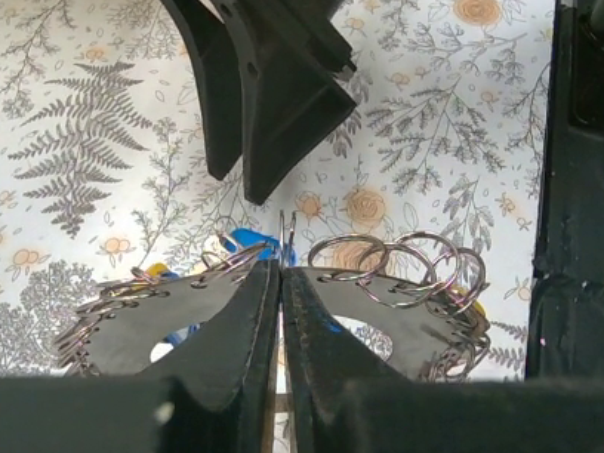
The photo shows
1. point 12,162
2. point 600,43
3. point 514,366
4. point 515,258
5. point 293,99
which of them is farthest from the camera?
point 600,43

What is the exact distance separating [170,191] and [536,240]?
0.249 meters

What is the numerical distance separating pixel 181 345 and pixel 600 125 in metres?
0.423

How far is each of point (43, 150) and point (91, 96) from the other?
5.7 cm

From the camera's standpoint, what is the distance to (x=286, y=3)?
0.276m

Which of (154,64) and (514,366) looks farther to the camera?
(154,64)

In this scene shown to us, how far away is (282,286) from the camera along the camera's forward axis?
0.437ft

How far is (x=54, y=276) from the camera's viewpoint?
14.61 inches

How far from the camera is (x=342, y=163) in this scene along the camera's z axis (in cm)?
41.4

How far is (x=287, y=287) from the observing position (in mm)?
127

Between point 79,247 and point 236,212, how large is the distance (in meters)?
0.106

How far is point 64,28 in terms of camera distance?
18.67 inches

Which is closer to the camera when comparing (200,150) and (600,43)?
(200,150)

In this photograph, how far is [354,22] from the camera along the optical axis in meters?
0.480

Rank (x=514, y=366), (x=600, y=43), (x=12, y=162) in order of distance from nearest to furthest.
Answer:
(x=514, y=366), (x=12, y=162), (x=600, y=43)

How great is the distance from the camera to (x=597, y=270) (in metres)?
0.379

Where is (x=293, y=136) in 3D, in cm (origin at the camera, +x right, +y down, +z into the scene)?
(-0.5, -5.0, 32.4)

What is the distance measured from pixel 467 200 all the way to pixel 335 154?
97mm

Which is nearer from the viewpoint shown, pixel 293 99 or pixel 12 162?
pixel 293 99

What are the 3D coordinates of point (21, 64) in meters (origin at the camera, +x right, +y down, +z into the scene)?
(-0.226, -0.131, 0.456)

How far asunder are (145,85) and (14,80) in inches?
4.19

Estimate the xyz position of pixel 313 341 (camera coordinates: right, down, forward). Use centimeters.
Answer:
(0.2, 1.8, 9.4)

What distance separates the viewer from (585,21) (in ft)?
1.533
